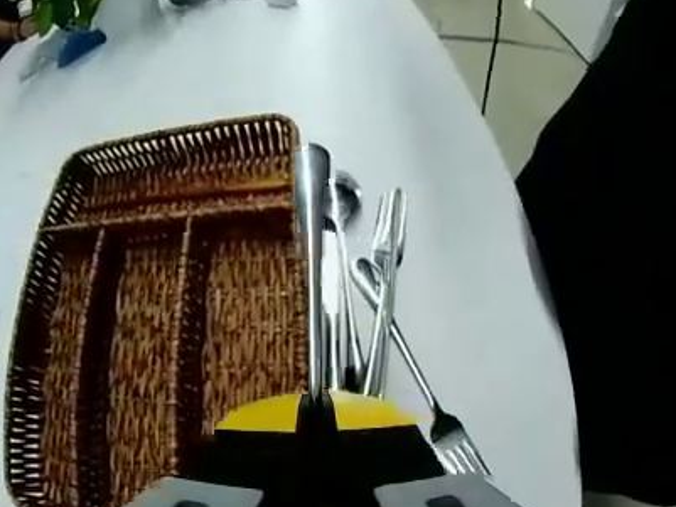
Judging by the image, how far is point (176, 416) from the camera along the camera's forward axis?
0.622 feet

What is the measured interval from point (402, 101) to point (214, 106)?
0.717ft

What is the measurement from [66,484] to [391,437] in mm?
301

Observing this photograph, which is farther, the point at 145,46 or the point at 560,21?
the point at 560,21

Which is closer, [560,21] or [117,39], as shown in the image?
[117,39]

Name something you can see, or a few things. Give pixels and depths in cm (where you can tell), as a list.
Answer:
- long steel utensil [316,234]
- spoon [349,189]: 31.3 cm
- wicker cutlery tray [172,138]: 29.9 cm
- white table [285,48]: 43.4 cm

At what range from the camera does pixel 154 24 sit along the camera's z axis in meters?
0.514

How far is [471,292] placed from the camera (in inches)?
10.74

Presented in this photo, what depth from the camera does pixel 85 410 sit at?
7.76 inches

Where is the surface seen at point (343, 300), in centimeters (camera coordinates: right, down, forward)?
(0.4, 3.6, 27.0)

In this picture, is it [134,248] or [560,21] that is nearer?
[134,248]

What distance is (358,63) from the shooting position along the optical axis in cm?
41.1

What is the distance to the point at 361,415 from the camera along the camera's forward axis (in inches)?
3.56

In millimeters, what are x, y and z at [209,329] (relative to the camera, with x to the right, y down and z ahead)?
(-96, 58, 253)

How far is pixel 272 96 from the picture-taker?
381 mm

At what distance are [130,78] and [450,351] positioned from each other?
552 mm

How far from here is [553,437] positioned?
0.708 ft

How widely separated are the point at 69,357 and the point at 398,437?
0.297 m
